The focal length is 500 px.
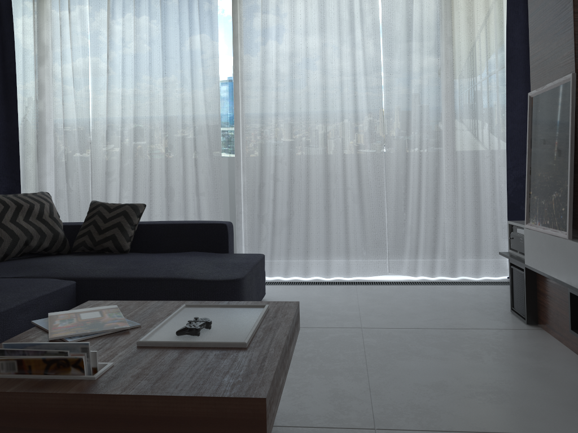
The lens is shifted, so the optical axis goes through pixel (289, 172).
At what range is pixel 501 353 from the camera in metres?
2.18

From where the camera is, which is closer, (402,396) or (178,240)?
(402,396)

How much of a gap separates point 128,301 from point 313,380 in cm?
77

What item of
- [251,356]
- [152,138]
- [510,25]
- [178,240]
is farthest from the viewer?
[152,138]

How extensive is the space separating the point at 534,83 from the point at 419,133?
130cm

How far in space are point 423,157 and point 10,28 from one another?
354 cm

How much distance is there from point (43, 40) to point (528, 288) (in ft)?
13.3

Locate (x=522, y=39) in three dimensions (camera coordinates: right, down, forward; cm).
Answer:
(176, -100, 375)

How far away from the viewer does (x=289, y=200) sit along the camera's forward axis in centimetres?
389

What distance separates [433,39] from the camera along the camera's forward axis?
3812 mm

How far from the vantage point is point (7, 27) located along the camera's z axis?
417 centimetres

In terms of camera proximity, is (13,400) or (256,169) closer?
(13,400)

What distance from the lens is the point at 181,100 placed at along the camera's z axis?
13.3ft

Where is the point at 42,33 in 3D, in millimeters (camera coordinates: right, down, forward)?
(-2077, -1169, 4203)

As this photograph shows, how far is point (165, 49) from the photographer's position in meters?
4.05

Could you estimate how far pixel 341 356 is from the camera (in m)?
2.19

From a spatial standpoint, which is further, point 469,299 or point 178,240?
point 178,240

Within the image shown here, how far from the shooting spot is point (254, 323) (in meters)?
1.52

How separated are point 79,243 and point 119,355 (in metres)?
2.18

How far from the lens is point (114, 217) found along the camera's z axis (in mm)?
3328

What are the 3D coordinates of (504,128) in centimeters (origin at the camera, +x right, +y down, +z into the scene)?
(162, -33, 375)

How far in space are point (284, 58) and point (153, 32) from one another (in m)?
1.12

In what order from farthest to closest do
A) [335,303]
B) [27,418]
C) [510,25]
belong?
[510,25]
[335,303]
[27,418]
